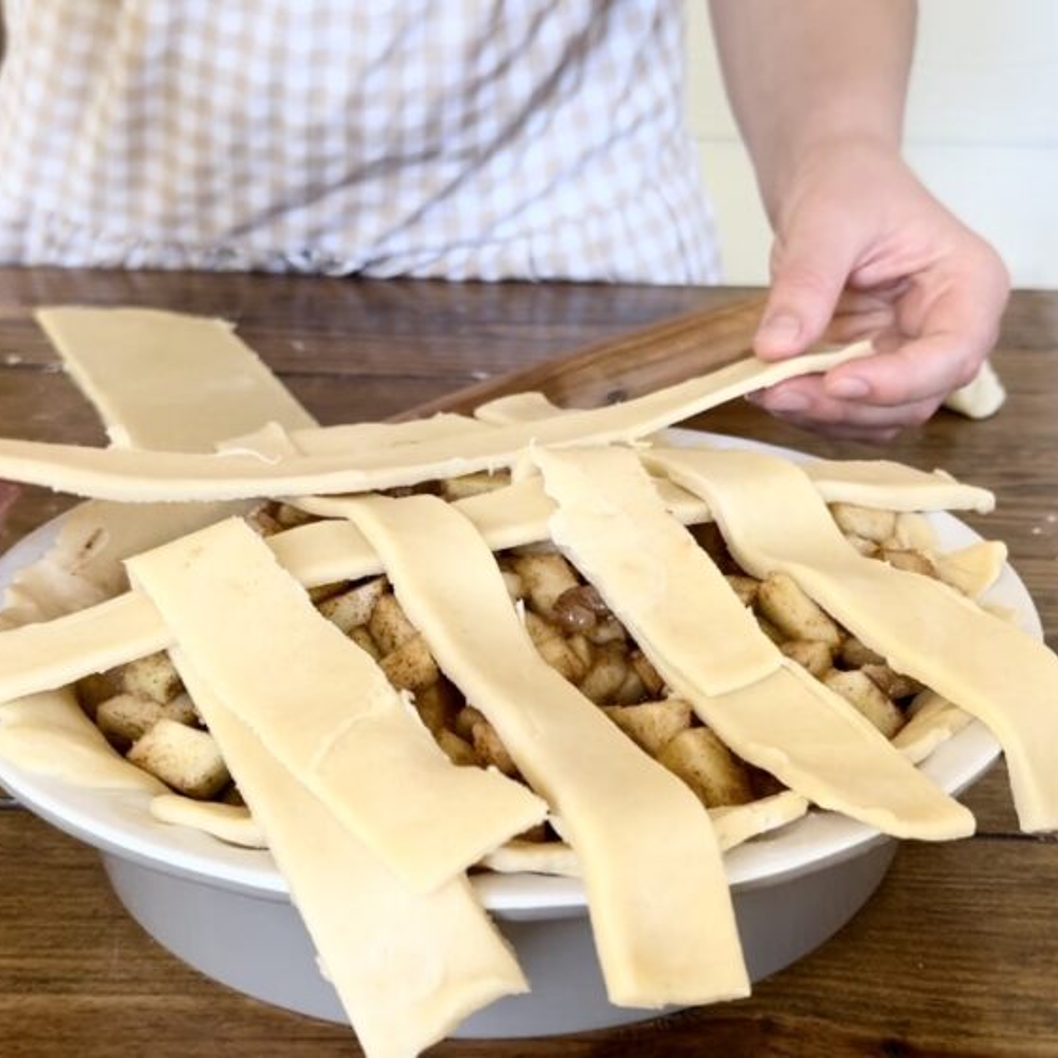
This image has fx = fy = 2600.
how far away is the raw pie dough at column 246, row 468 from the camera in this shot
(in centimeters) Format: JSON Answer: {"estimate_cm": 69.5}
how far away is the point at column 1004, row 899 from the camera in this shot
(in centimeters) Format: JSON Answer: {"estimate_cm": 68.3}
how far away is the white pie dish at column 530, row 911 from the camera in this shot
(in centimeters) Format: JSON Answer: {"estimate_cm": 57.4}
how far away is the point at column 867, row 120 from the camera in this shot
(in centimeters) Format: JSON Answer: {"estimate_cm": 90.7}
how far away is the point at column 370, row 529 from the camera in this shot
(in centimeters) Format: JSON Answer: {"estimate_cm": 66.8}
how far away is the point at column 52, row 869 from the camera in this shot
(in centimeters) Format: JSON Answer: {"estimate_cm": 68.9}
